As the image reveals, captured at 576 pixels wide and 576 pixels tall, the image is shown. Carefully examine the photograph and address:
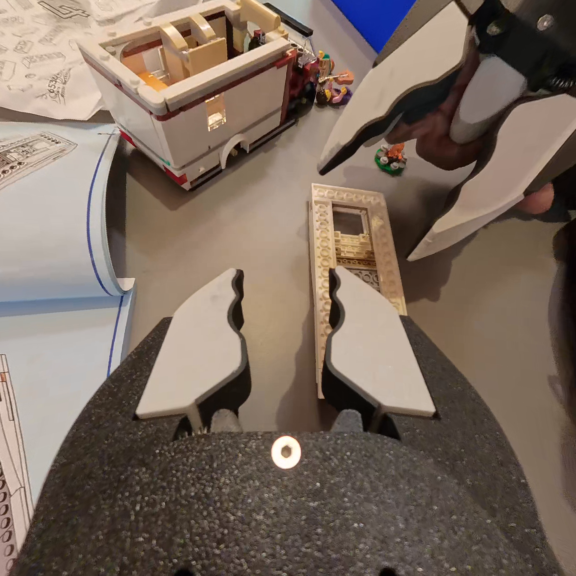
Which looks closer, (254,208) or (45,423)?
(45,423)

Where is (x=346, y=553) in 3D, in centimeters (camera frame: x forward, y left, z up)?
(3.8, -0.9, -4.2)

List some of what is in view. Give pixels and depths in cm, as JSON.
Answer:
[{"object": "desk", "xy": [218, 233], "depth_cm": 18.1}, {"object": "cream plate", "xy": [324, 237], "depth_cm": 17.9}, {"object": "roofless camper model", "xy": [199, 93], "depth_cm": 14.1}, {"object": "open booklet", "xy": [46, 202], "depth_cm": 12.2}]

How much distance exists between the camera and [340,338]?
0.082 metres

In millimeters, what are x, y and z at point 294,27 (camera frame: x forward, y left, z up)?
(190, -5, 205)

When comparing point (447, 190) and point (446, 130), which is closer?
point (446, 130)

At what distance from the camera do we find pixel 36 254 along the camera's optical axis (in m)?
0.116

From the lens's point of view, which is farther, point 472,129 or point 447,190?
point 447,190

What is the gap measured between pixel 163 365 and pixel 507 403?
223 millimetres

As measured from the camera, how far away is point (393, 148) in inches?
9.03

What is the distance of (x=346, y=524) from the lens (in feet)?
0.133

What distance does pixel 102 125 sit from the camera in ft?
0.623

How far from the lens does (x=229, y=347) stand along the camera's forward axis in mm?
79

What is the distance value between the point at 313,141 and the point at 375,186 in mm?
75

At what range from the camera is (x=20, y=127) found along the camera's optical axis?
17.0 cm

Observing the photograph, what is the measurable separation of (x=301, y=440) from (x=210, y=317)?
55 mm

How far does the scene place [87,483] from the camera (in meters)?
0.049

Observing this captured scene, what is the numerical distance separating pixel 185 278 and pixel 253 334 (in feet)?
0.198
